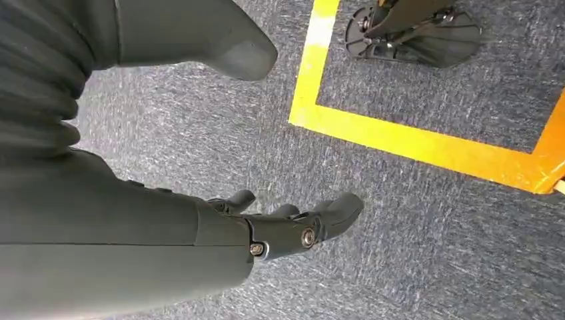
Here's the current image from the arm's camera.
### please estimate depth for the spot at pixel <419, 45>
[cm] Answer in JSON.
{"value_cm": 49.6}

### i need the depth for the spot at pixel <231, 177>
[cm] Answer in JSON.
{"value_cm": 78.5}

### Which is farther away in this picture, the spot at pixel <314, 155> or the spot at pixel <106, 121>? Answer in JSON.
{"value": "spot at pixel <106, 121>"}

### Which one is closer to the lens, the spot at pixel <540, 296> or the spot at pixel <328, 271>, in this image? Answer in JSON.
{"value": "spot at pixel <540, 296>"}

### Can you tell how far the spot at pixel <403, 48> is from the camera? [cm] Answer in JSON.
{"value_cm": 50.7}

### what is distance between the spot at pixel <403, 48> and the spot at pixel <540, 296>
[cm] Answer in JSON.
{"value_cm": 47.4}

